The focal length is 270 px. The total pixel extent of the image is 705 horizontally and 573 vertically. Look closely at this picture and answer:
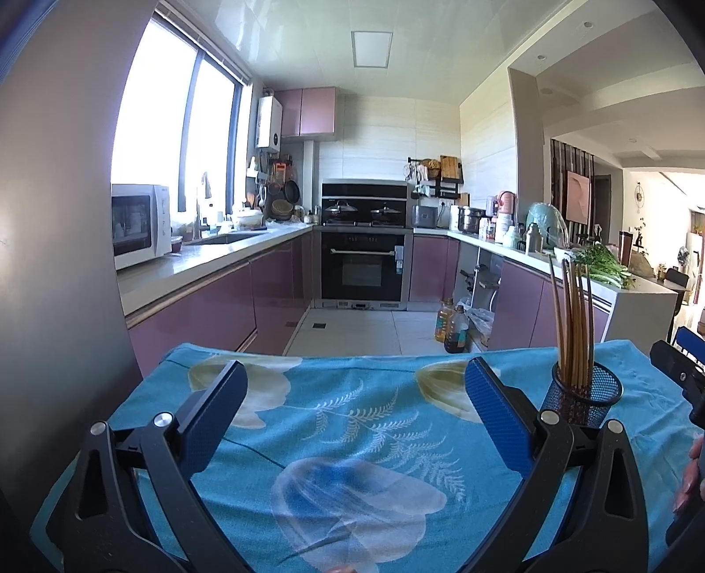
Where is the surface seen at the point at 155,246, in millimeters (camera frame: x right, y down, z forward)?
(-638, -123, 688)

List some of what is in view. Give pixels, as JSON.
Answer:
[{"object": "cup", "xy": [582, 397]}]

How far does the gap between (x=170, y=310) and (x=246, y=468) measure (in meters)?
0.502

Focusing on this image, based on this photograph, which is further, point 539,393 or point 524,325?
point 524,325

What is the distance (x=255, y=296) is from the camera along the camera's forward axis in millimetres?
1165

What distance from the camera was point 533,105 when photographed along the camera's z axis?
1394 millimetres

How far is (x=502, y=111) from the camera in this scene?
5.249 ft

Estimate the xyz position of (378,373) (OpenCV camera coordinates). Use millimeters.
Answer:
(33, 125, 370)

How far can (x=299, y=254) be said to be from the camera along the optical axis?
80.58 inches

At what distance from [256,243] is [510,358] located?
3.657 ft

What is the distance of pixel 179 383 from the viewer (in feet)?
1.023

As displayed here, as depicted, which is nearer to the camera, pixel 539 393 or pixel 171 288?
pixel 539 393

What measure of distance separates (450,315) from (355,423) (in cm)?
171.7

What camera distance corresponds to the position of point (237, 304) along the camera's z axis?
96.9cm

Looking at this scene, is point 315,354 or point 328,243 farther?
point 328,243

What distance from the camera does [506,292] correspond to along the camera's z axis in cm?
130.6

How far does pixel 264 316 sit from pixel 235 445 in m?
1.097

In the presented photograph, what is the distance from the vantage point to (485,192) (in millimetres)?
2163
